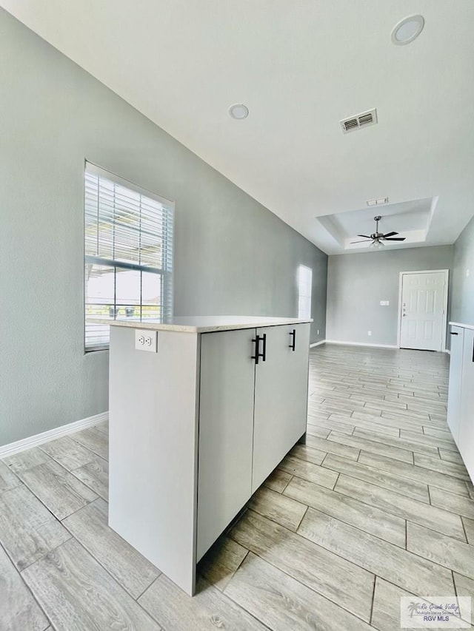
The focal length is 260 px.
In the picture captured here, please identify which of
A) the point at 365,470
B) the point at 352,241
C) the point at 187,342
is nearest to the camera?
the point at 187,342

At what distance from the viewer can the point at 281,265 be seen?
5.36m

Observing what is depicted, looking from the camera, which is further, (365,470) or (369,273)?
(369,273)

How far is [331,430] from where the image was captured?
7.37 ft

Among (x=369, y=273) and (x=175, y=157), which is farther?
(x=369, y=273)

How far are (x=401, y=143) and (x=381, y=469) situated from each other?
3149mm

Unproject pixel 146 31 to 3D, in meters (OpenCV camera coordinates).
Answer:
(-0.62, -1.93, 1.77)

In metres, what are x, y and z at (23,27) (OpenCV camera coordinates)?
(-1.46, -1.97, 1.78)

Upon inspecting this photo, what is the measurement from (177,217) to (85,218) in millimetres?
1027

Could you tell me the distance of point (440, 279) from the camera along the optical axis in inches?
267

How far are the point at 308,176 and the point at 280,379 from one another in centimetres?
314

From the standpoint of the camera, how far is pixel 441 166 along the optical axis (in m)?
3.17

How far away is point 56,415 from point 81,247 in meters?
1.33

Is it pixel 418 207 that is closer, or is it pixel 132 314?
pixel 132 314

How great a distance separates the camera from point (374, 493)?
1.48 meters

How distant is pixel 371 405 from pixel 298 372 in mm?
1531

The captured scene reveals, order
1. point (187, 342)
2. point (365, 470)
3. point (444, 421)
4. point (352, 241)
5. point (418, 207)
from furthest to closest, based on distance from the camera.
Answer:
point (352, 241) → point (418, 207) → point (444, 421) → point (365, 470) → point (187, 342)

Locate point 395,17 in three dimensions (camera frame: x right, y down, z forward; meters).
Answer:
(0.99, -1.86, 1.62)

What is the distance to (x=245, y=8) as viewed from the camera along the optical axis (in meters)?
1.63

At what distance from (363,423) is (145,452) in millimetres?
2073

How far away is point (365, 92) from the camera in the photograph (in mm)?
2172

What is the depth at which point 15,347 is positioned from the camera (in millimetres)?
1785

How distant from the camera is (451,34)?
169 centimetres
